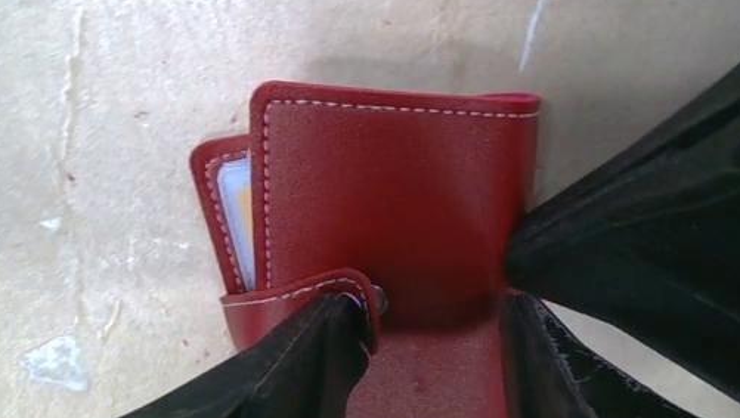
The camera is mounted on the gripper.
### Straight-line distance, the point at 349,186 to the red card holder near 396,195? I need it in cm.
Approximately 1.1 cm.

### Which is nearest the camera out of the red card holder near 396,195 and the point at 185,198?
I'd say the red card holder near 396,195.

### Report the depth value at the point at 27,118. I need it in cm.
Roughly 16.2 cm.

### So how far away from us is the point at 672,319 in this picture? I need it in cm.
Depth: 12.5 cm.

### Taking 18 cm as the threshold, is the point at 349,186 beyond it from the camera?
no

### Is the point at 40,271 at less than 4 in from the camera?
no

